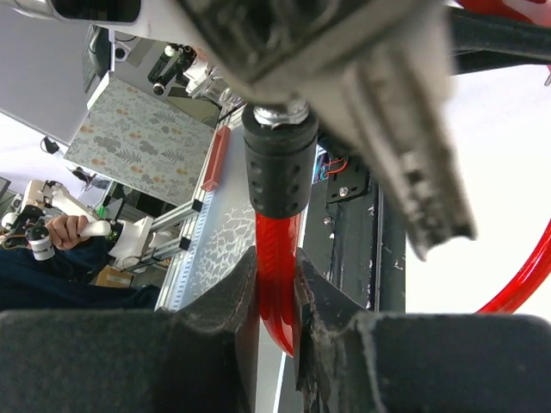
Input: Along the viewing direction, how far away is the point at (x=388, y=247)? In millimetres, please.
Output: about 420 mm
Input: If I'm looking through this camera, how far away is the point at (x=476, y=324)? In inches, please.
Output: about 1.3 in
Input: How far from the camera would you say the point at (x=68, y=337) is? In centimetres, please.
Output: about 3.3 cm
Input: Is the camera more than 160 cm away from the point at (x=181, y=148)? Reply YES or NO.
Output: YES
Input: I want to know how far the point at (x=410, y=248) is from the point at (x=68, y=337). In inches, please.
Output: about 15.4 in
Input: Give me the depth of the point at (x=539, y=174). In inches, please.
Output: about 12.6 in
